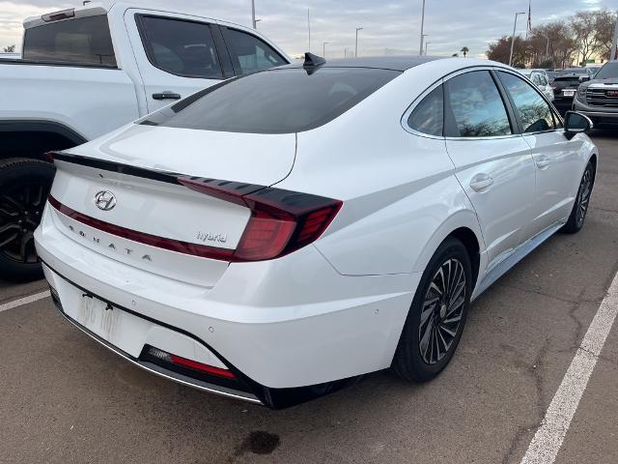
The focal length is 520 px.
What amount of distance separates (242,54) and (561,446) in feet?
13.9

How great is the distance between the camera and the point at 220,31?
4871 millimetres

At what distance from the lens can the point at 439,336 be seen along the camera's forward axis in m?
2.71

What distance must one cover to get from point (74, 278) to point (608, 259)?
4319mm

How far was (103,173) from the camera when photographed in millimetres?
2203

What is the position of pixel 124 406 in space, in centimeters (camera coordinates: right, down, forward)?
(-90, 85, 250)

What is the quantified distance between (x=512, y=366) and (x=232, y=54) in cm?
371

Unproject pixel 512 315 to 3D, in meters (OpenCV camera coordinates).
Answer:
(1.37, 0.56, 3.46)

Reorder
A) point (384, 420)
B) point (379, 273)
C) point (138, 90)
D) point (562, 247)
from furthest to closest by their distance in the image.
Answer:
point (562, 247) > point (138, 90) > point (384, 420) > point (379, 273)

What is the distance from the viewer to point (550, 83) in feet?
64.2

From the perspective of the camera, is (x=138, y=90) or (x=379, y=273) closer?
(x=379, y=273)

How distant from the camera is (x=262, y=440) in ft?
7.55

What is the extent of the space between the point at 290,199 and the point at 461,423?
1.39m

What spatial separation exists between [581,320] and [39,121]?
3836 millimetres

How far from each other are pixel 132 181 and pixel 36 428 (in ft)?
4.09

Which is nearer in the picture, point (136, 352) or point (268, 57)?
point (136, 352)

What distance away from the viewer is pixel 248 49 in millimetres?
5109

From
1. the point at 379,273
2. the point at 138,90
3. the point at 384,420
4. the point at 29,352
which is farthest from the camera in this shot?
the point at 138,90

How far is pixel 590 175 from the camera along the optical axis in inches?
204

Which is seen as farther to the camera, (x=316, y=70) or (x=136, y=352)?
(x=316, y=70)

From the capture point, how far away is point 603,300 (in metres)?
3.72

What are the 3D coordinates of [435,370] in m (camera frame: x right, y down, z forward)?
(0.66, 0.72, 2.68)

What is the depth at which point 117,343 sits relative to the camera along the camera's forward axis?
7.13 feet
